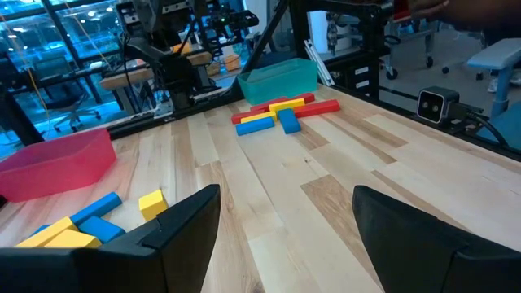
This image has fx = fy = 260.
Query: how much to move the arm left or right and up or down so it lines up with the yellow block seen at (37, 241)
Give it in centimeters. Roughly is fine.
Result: left: 26 cm, down: 14 cm
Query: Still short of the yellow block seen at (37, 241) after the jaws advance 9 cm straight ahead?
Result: yep
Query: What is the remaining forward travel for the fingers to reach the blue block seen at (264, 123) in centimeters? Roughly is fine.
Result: roughly 34 cm
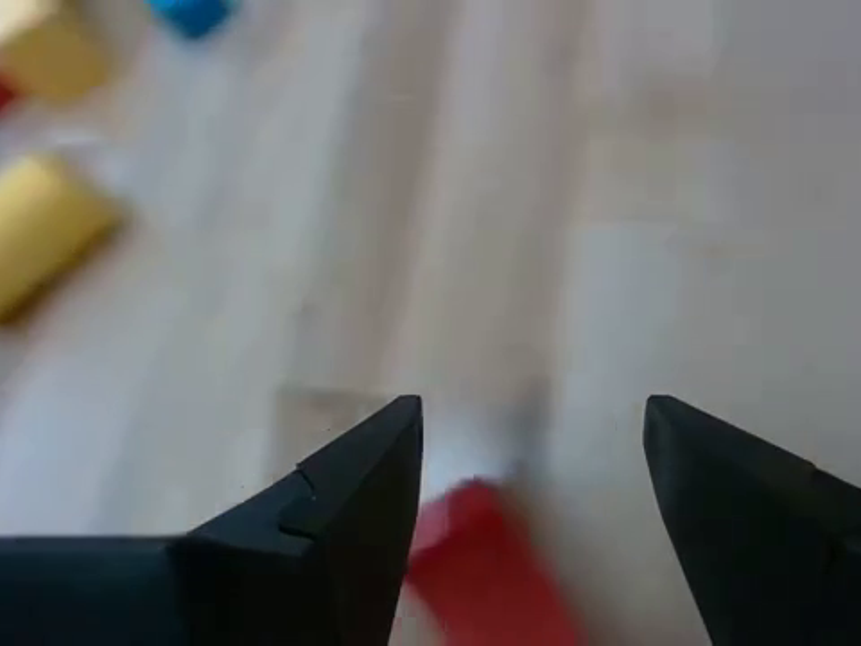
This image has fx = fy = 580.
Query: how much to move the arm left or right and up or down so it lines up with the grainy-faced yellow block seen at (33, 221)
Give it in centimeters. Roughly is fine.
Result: left: 15 cm, up: 3 cm
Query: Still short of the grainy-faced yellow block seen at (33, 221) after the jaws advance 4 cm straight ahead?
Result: yep
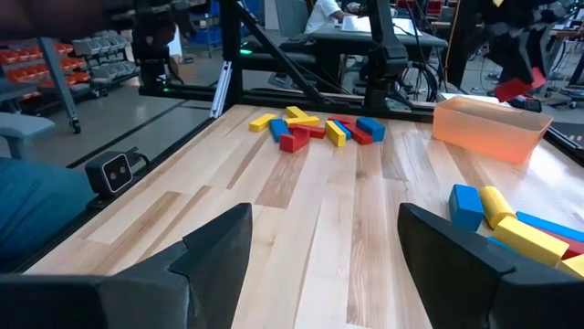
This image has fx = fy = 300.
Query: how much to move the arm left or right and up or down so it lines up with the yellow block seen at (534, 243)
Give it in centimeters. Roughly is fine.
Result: right: 24 cm, down: 13 cm
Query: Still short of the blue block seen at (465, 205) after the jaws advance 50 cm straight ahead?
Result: nope
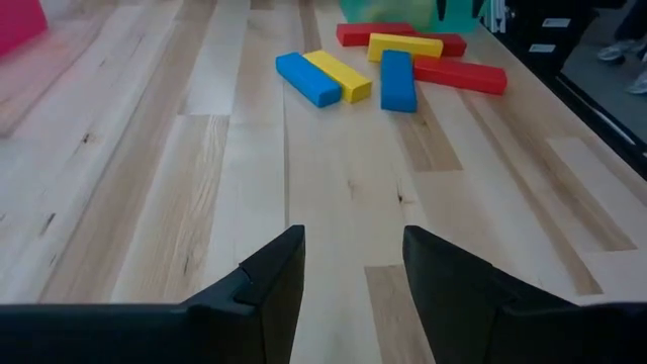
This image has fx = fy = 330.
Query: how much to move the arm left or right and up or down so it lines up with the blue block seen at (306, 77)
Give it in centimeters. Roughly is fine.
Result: left: 3 cm, up: 5 cm
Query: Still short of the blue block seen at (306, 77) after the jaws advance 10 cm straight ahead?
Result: yep
